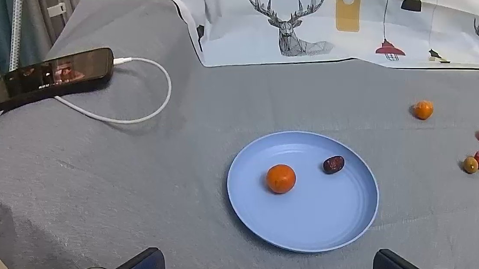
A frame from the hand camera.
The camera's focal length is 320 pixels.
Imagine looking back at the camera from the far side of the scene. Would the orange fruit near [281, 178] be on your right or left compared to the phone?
Left
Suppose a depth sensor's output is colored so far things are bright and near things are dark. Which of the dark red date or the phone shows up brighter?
The dark red date
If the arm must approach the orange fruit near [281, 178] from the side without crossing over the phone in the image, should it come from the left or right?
Right
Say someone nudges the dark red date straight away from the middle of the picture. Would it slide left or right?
Right
